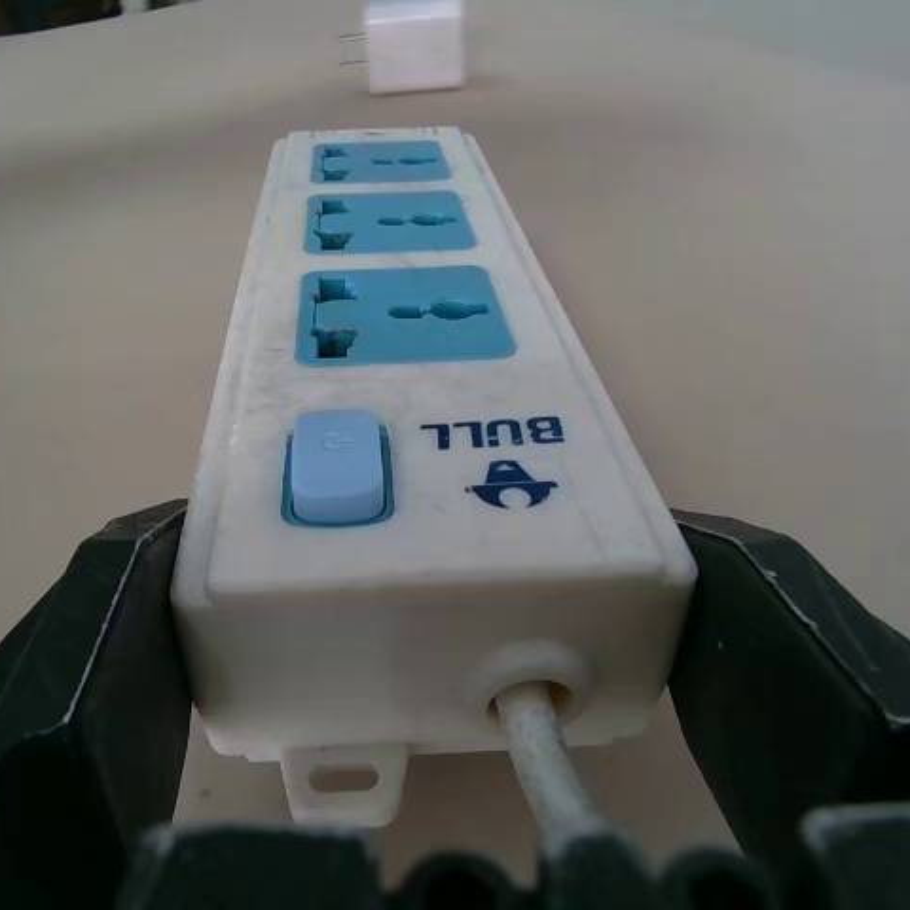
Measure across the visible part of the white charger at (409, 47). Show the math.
Physical span: about 4.5 cm
Edge pixels: (364, 47), (463, 47)
Apparent span = 463 - 364 = 99 px
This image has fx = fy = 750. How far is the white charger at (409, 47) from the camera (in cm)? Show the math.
Depth = focal length * physical span / apparent span = 750 * 4.5 / 99 = 34.1 cm
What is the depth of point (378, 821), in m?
0.099
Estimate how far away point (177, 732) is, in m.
0.079
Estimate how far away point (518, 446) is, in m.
0.092
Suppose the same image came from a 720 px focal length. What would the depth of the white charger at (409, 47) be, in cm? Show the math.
Depth = focal length * physical span / apparent span = 720 * 4.5 / 99 = 32.7 cm
